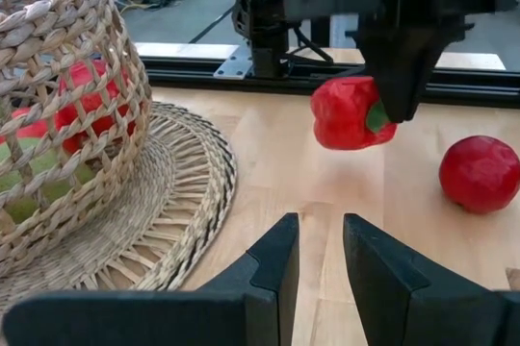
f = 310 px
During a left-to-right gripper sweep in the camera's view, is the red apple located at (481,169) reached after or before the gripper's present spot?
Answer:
after
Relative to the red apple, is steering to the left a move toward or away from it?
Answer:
away from
